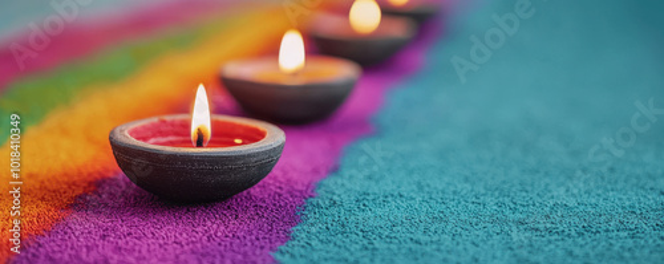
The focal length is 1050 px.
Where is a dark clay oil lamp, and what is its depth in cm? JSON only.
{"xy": [291, 82], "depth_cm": 57.0}
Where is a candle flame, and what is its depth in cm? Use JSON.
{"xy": [201, 120], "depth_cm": 45.1}
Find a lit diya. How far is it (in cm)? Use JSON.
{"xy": [197, 153], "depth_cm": 41.4}
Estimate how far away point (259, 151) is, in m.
0.43
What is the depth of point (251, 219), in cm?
43.5
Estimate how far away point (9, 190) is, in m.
0.46
